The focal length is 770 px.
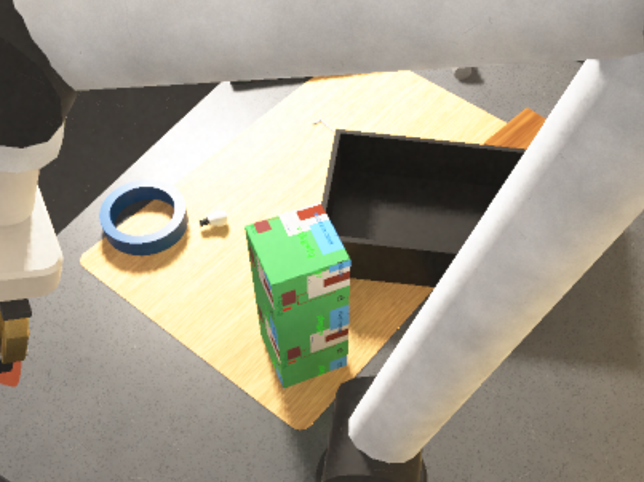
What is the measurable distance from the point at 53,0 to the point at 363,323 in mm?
562

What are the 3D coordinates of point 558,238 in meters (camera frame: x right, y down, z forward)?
(0.113, -0.001, 0.361)

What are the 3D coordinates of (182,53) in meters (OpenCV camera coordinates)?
(-0.061, -0.083, 0.350)

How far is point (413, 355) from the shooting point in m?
0.499

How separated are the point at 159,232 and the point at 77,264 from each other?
10.1 centimetres

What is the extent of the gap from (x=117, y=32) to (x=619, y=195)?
0.234 meters

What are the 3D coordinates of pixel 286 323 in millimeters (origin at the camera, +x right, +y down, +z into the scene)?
(-32, 77, 718)

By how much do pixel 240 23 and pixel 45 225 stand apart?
0.236 m

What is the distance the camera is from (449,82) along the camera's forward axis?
111.3 centimetres

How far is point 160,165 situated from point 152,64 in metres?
0.667

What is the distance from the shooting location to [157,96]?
2.241m

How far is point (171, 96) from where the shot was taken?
2.241 meters

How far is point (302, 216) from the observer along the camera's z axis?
0.709 metres

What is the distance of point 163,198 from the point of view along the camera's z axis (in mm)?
972

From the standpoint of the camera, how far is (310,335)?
753 mm

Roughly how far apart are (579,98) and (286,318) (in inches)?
17.15

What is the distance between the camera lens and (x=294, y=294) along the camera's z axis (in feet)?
2.253

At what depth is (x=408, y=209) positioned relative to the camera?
37.83 inches
